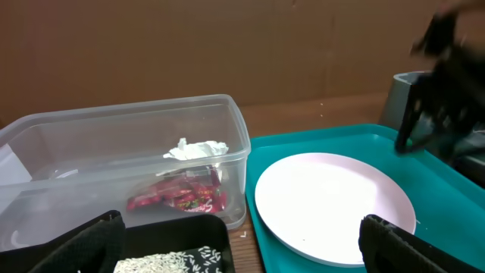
Estimate the distance from the fingertips to the larger white plate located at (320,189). In cm, please. Return JSON. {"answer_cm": 26.8}
Tell me how far the end effector's fingertips are from the teal tray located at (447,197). In cm, please. Return JSON. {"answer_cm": 36.3}
